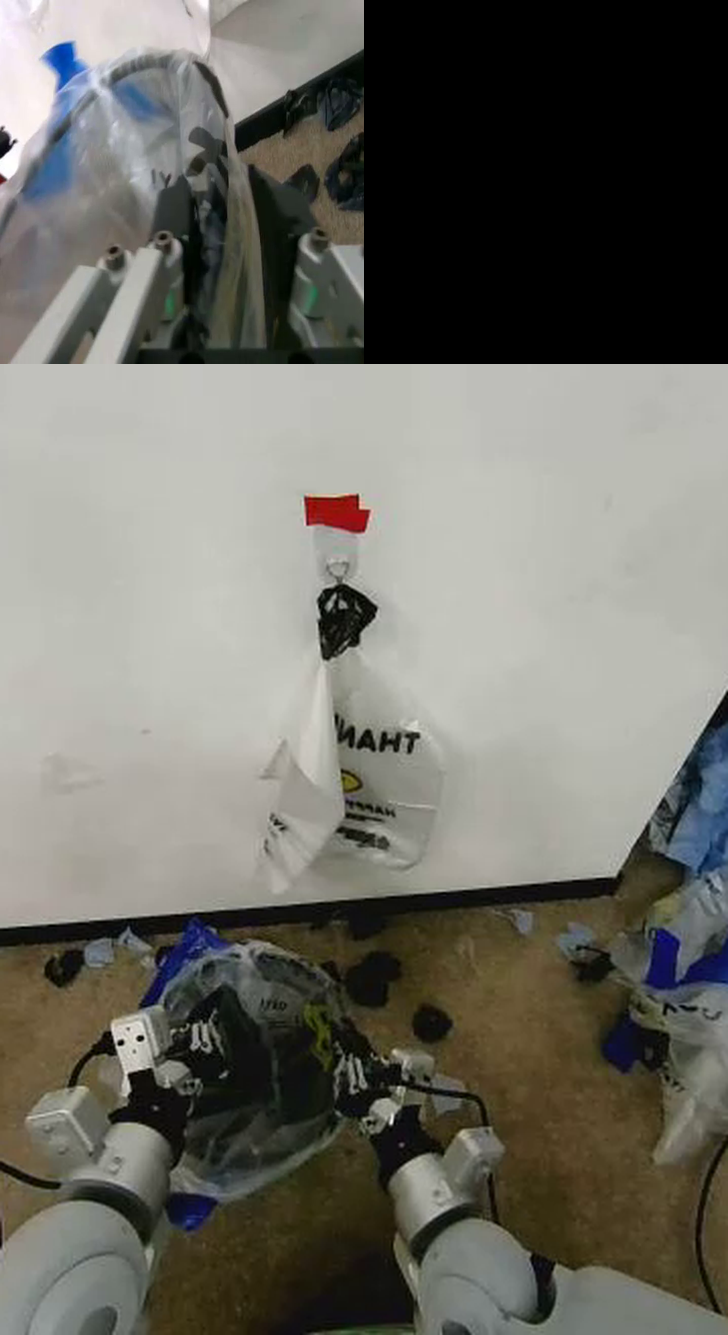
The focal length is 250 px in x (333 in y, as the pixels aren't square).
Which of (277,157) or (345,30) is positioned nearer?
(345,30)

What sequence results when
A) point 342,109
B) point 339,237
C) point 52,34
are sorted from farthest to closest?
1. point 52,34
2. point 342,109
3. point 339,237

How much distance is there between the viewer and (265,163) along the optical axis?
0.461 m

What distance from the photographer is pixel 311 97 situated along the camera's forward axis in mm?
417

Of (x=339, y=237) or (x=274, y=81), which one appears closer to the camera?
(x=339, y=237)

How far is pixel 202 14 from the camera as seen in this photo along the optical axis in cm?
31.8

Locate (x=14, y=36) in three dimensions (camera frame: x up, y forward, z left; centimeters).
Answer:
(20.1, 47.3, 30.9)

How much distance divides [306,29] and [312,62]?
4.5 cm

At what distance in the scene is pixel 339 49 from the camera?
37.5cm

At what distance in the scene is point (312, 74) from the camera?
40.8 cm

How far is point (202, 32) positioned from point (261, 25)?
10.9 centimetres

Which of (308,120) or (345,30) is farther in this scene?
(308,120)

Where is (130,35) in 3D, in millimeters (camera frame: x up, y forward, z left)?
(188, 428, 87)

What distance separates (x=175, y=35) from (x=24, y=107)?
384 mm

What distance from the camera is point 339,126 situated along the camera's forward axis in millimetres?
391

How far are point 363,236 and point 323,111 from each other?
0.586 feet

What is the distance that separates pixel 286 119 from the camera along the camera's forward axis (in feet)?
1.425

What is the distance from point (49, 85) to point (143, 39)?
0.764ft

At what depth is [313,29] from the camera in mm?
367

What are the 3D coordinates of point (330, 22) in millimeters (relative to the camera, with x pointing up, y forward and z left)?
(179, 357, -222)

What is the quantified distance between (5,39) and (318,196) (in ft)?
1.938

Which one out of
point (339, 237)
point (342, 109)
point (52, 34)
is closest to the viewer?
point (339, 237)

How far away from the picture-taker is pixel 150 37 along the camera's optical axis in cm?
42.3
